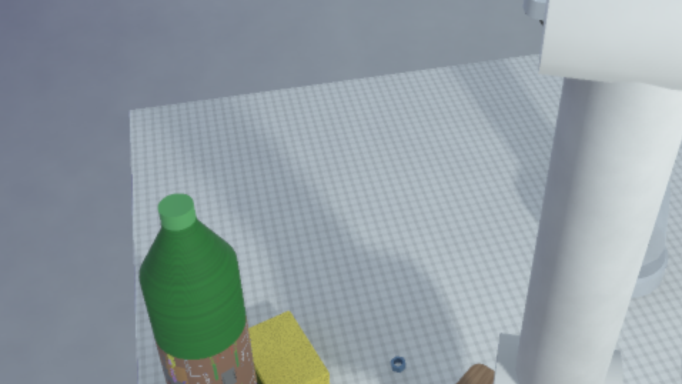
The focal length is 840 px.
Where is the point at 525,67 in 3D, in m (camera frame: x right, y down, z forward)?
(0.321, -0.216, 1.428)

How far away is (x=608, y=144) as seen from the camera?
0.442 m

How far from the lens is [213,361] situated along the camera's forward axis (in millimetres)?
821

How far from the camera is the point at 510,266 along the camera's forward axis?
3.574 feet

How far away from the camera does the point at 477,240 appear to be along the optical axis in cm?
112.6

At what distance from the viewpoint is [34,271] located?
2.403 meters

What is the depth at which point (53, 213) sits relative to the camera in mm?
2573

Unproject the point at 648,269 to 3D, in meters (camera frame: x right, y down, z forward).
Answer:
(0.385, 0.098, 1.028)

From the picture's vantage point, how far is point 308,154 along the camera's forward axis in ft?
4.172

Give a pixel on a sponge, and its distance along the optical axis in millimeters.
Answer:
[287,364], 950 millimeters

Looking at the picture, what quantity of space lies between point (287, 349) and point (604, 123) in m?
0.606

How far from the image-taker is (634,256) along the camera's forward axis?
0.518 m

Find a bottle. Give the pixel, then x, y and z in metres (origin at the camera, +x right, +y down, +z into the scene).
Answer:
[200, 329], at (-0.125, 0.123, 0.786)
